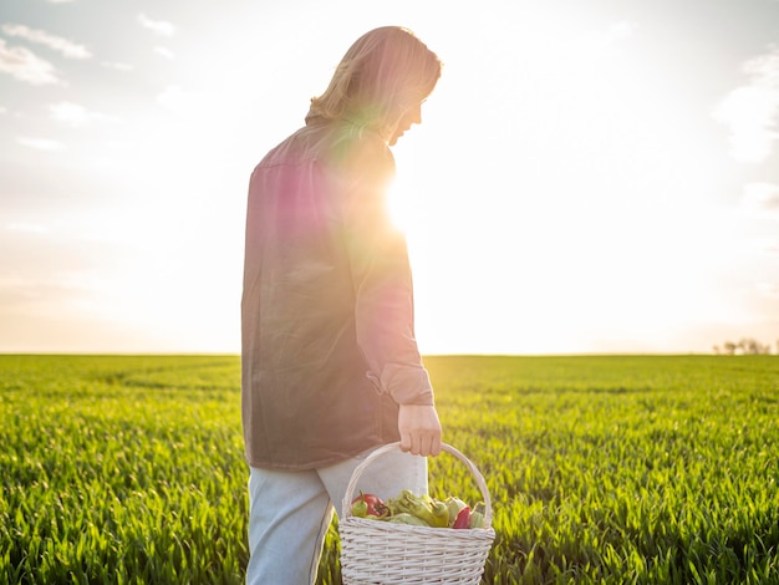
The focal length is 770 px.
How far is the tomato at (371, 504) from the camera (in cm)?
258.2
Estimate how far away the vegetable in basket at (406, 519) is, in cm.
245.5
